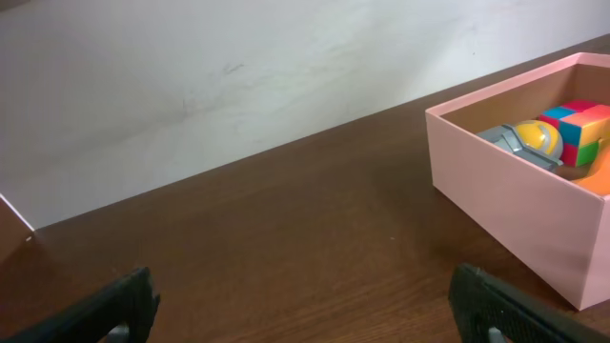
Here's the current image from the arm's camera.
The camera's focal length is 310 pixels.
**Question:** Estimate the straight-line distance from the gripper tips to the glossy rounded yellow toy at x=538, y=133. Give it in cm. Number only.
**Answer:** 33

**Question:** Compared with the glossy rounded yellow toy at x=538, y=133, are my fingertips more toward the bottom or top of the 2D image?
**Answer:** bottom

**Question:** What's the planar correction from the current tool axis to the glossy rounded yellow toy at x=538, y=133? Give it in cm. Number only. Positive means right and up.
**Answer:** [24, -3]

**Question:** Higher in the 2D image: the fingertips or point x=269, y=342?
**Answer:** the fingertips

